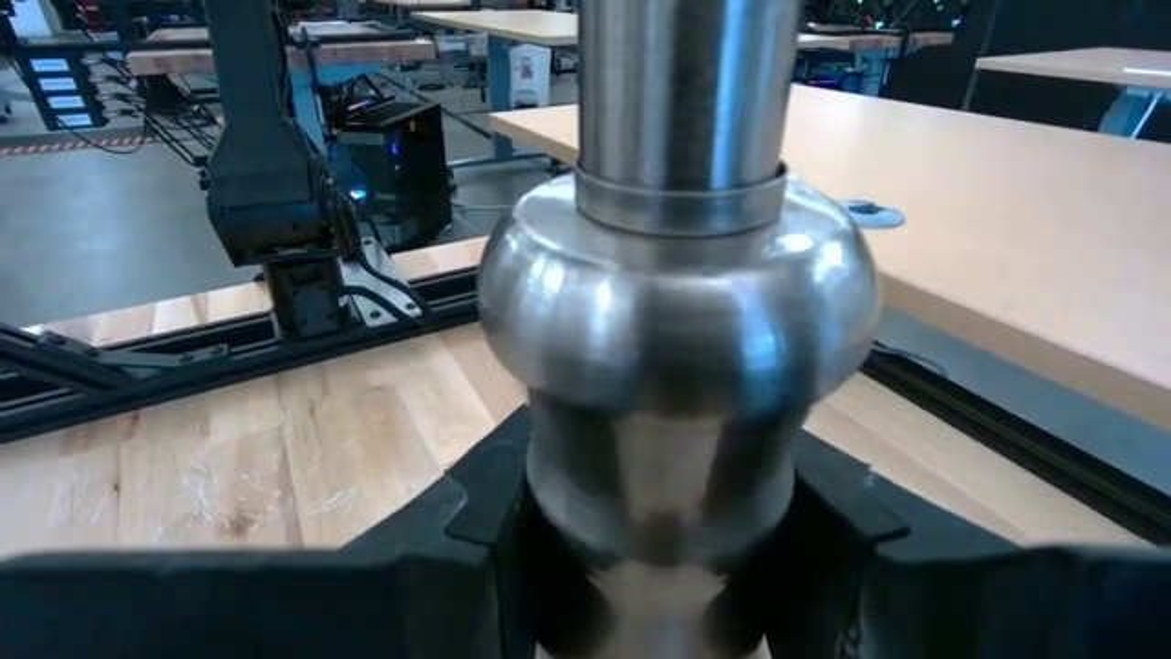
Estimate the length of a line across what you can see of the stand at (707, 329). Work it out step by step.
True size ≈ 4.2 cm
Endpoints: (485, 329), (873, 329)
Apparent size = 873 - 485 = 388 px
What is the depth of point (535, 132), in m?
0.90
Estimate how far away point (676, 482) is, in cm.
6.2
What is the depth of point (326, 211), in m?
0.41
